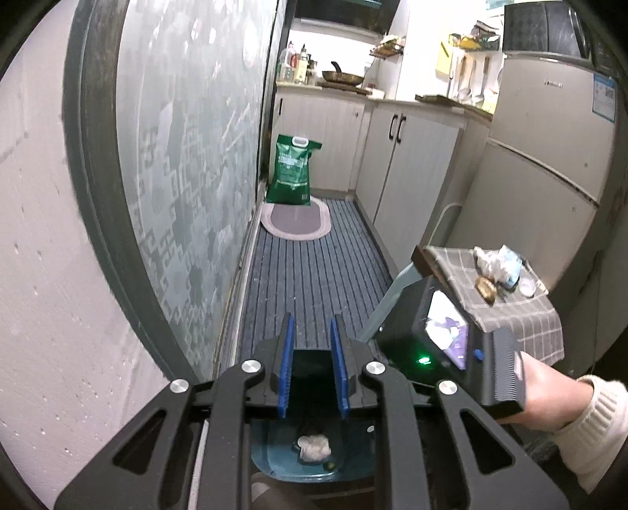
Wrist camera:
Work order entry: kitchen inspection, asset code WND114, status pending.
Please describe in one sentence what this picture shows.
The picture shows a narrow kitchen seen past black gripper jaws, with pale cabinets, a refrigerator, a green bag on the floor and a person's hand at the right.
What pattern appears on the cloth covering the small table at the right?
A checked grid pattern
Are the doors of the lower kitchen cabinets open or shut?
Shut
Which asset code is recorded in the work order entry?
The recorded asset code is WND114.
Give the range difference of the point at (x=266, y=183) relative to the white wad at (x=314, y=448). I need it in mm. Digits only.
1039
